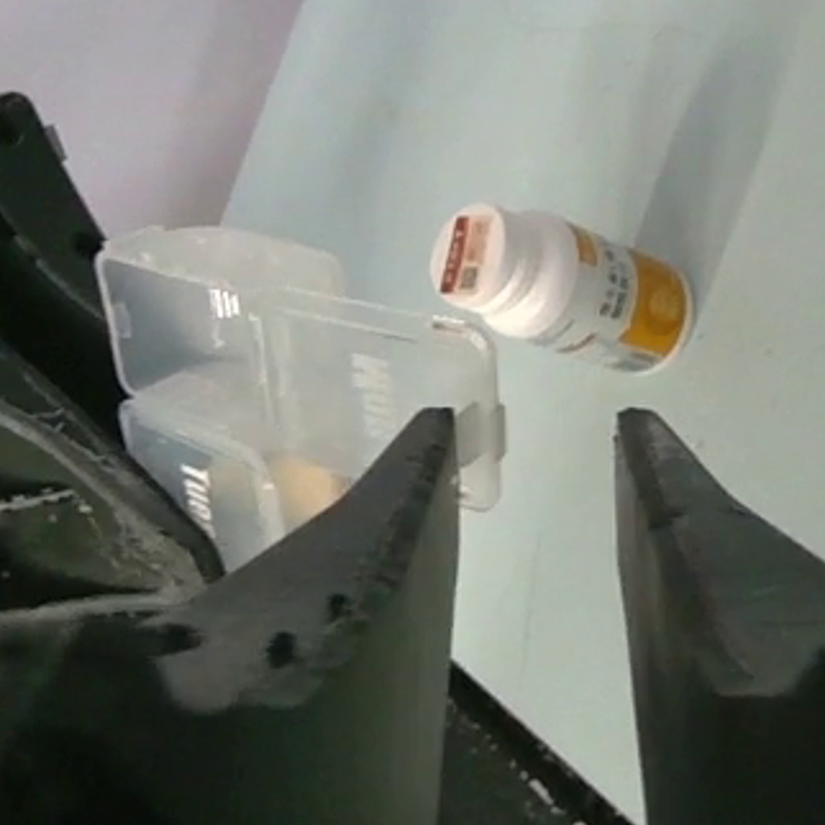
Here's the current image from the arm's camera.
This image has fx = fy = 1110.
To fit around the white pill bottle, the fingers should spread 4.6 cm.
